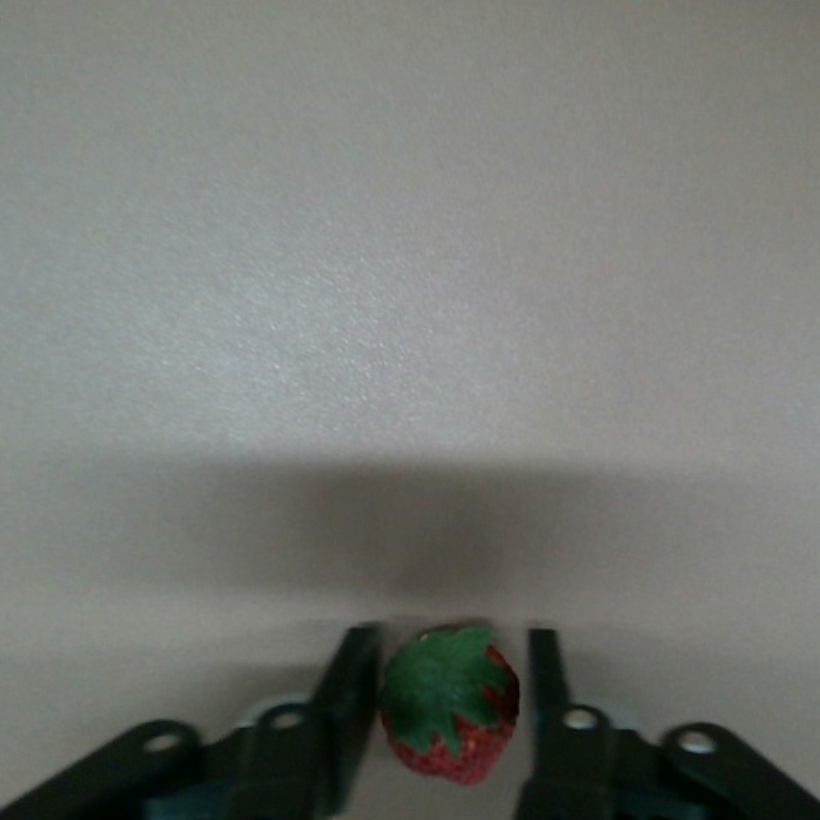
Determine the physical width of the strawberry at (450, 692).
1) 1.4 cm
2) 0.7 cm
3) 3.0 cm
3
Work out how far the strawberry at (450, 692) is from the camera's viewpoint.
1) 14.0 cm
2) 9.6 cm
1
